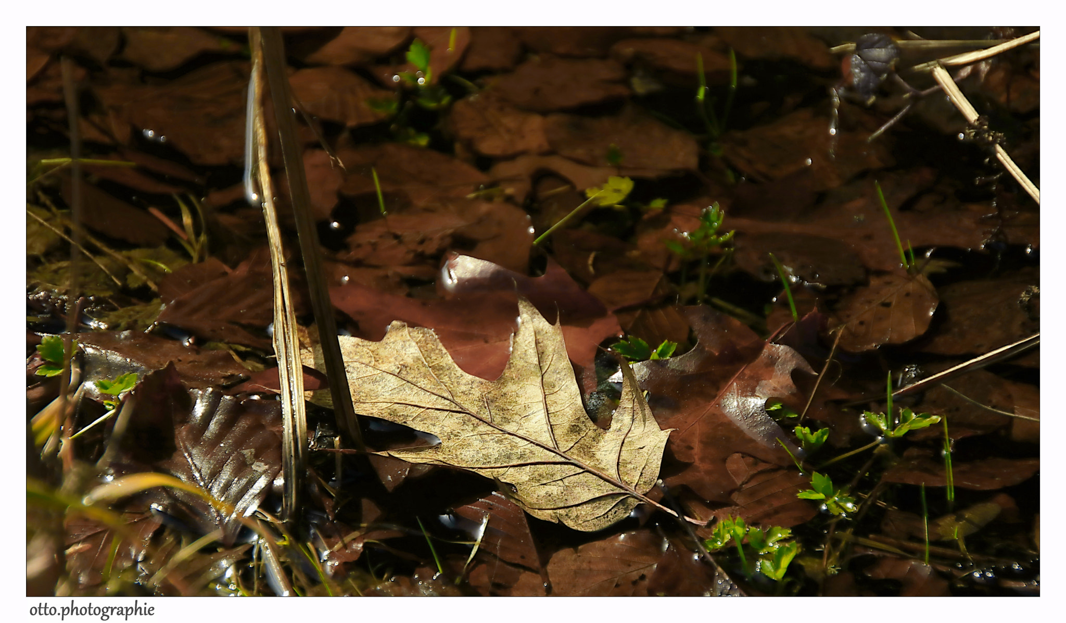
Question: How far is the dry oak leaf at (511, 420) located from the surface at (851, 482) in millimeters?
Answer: 124

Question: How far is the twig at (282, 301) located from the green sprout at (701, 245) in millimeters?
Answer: 186

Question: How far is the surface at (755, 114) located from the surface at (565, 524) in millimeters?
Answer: 256

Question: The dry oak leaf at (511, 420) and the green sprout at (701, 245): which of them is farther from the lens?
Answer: green sprout

